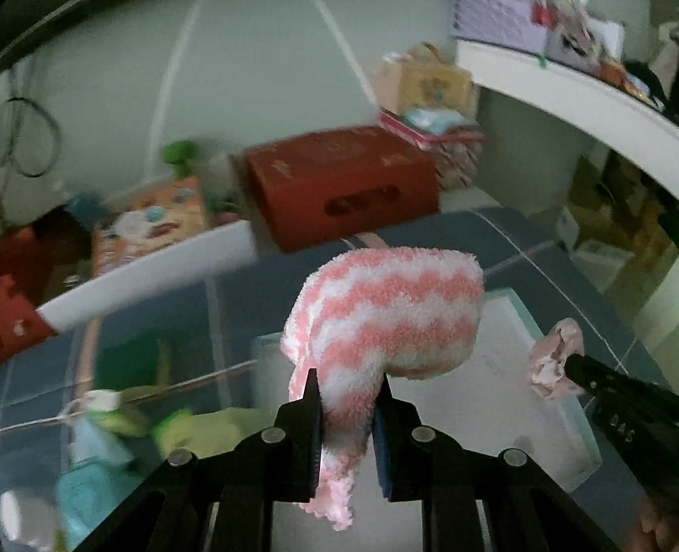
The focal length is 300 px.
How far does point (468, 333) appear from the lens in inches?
3.75

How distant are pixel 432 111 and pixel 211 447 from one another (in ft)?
2.290

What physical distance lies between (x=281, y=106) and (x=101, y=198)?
1.554ft

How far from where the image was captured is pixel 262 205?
537mm

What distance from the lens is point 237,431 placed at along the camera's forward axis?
0.723 ft

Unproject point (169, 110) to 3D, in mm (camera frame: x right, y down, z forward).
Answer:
(-358, -358, 503)

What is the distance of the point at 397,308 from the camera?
0.315ft

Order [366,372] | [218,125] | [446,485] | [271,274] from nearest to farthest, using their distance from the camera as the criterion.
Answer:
1. [446,485]
2. [366,372]
3. [271,274]
4. [218,125]

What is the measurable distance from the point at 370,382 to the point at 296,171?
48.1 centimetres

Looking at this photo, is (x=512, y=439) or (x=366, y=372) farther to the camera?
(x=512, y=439)

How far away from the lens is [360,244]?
1.412 ft

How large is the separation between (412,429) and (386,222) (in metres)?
0.512

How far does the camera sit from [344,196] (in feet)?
1.696

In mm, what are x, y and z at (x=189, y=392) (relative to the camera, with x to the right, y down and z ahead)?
(-158, 119, 273)

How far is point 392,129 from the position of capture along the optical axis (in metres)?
0.658

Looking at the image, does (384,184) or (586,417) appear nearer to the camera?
(586,417)

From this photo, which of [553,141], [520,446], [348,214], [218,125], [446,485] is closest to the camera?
[446,485]

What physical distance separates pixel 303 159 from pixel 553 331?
503 mm

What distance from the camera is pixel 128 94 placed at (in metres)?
0.431

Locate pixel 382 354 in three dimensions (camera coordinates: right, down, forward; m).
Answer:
(0.014, 0.025, 0.093)

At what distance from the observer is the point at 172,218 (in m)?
0.456

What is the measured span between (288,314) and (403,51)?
698mm

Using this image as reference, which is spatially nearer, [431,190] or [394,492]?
[394,492]
